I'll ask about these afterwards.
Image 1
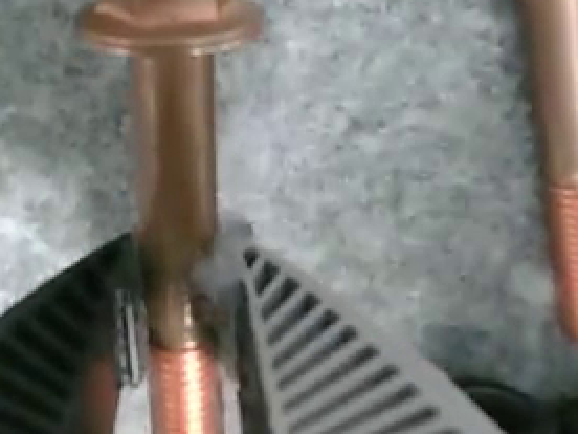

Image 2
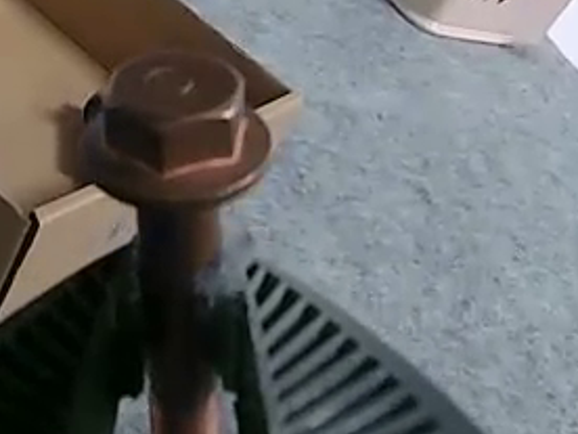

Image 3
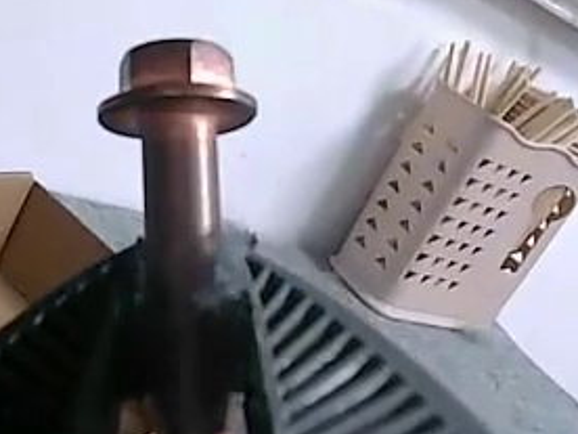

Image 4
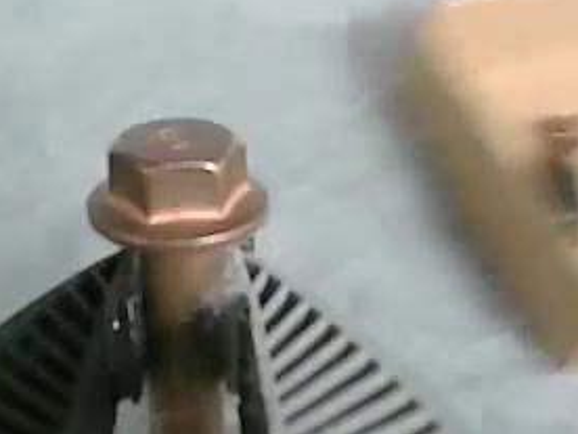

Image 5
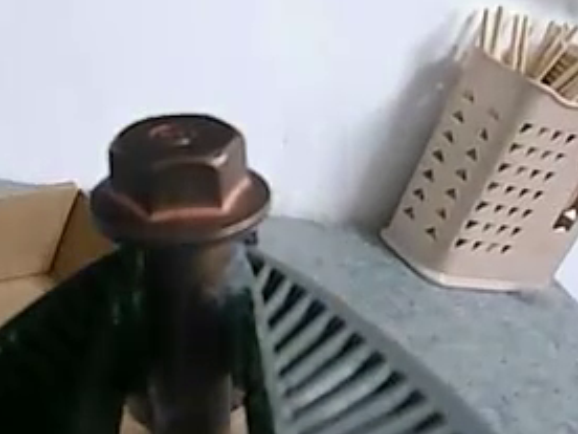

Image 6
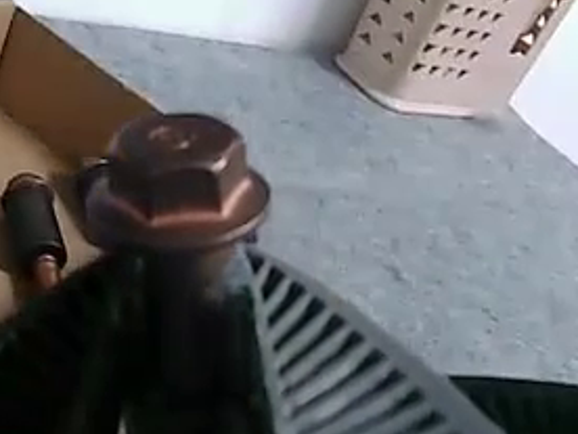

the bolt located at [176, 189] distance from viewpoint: 107 mm
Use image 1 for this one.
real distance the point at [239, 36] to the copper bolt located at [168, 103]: 12 mm
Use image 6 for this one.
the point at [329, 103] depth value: 614 mm
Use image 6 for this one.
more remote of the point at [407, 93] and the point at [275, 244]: the point at [407, 93]
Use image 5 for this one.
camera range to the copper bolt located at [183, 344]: 116 mm
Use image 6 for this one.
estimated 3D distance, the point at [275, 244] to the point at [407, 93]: 239 mm
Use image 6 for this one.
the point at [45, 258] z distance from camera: 340 mm
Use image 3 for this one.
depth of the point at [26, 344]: 107 mm
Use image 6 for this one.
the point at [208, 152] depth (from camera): 109 mm
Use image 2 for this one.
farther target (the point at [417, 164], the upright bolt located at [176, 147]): the point at [417, 164]
